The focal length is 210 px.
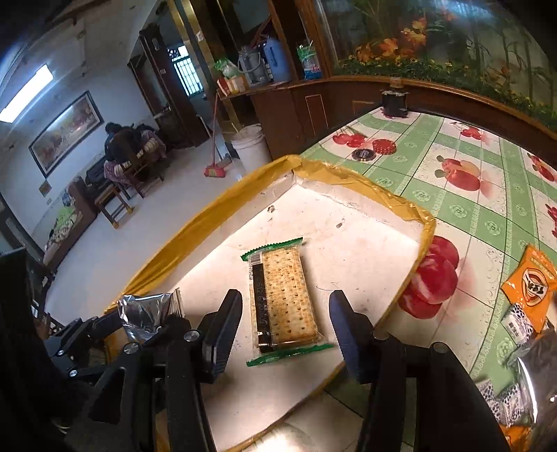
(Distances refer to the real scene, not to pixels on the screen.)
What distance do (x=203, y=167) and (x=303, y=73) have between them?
5.825 feet

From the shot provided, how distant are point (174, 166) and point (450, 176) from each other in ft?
11.56

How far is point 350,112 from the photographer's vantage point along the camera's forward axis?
1109 mm

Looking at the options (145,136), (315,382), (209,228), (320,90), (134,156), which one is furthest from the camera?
(145,136)

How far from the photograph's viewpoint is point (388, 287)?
0.16 metres

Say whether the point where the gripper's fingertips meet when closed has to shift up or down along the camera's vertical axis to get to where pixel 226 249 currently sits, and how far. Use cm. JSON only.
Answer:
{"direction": "up", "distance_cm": 2.6}

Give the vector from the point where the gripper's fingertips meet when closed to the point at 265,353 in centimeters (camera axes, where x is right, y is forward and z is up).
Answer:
(-1.4, 0.6, -4.4)

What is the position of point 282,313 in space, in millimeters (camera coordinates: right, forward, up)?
(-1, 149, -54)

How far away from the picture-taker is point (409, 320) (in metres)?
0.14

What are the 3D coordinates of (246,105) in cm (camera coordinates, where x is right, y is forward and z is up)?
(-35.2, 172.0, 127.2)

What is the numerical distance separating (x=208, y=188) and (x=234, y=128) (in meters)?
0.67

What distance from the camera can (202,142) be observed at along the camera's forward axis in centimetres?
330.7

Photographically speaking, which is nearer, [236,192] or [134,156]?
[236,192]

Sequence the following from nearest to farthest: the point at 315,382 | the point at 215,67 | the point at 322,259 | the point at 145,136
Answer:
the point at 315,382
the point at 322,259
the point at 215,67
the point at 145,136

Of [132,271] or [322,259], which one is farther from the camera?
[132,271]

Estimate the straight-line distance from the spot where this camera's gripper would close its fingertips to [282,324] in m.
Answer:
0.03

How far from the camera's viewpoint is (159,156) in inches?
106.88

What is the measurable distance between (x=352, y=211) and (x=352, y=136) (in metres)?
0.21

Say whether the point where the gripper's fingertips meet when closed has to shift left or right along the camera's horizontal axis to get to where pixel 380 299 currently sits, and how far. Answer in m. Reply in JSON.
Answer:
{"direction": "right", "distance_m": 0.074}

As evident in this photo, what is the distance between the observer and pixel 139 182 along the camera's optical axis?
8.383ft

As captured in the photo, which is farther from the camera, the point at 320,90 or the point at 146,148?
the point at 146,148

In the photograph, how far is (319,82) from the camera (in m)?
1.03

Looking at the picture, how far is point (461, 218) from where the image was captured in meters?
0.17

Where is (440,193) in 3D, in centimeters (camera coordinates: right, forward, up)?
(18.9, 20.4, 5.5)

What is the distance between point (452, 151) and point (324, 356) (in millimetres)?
360

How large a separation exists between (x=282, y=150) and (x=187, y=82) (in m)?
4.25

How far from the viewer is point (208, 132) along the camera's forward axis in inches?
124.88
